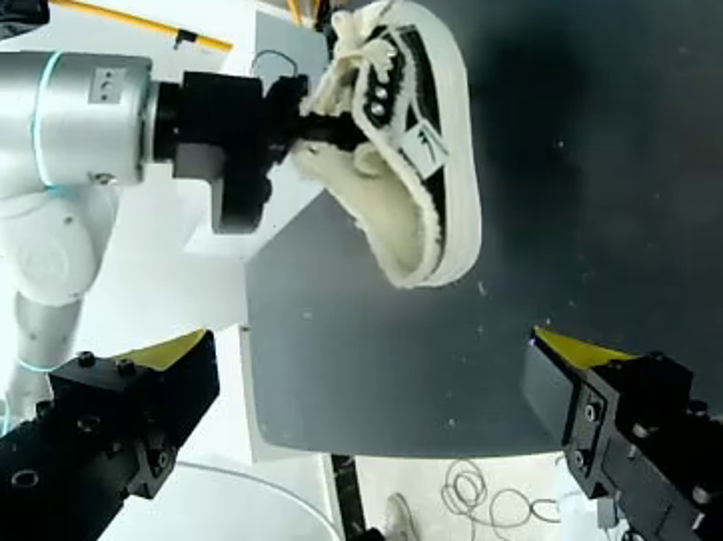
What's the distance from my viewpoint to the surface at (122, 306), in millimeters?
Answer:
approx. 1440 mm
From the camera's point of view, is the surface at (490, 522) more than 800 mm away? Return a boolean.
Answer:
true
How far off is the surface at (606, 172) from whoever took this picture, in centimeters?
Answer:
approx. 27.4 cm
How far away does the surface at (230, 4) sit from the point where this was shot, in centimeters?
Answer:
approx. 185.1 cm
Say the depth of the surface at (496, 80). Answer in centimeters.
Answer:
approx. 36.2 cm
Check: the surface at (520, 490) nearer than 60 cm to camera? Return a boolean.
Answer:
false
